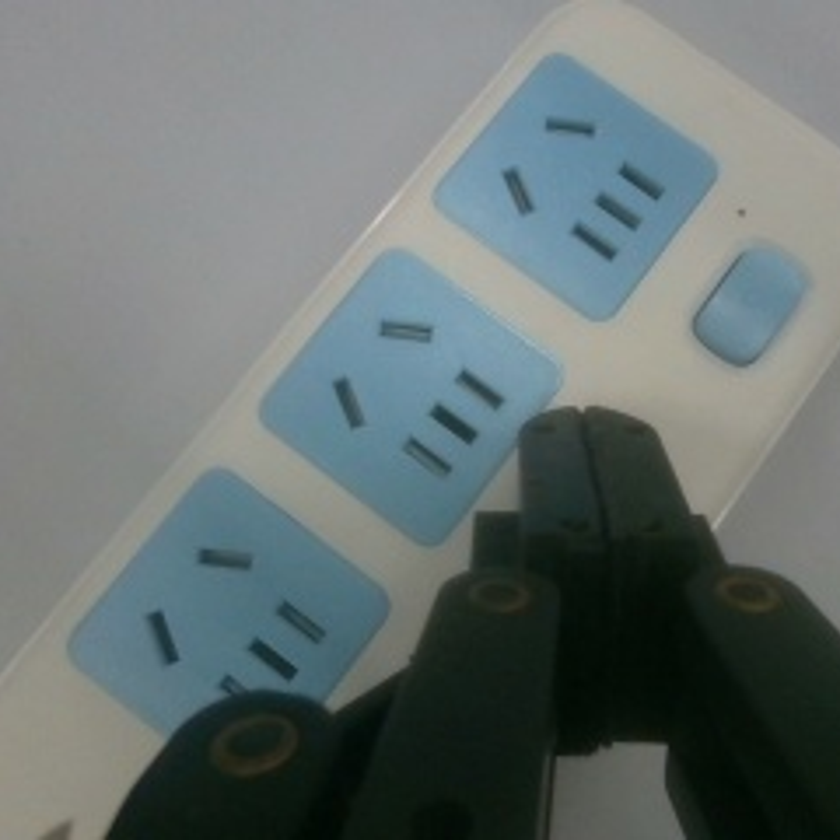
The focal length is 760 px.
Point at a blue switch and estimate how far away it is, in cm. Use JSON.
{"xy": [757, 292], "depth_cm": 11.0}
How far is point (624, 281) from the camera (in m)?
0.111
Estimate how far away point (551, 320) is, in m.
0.111
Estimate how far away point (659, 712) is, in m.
0.078
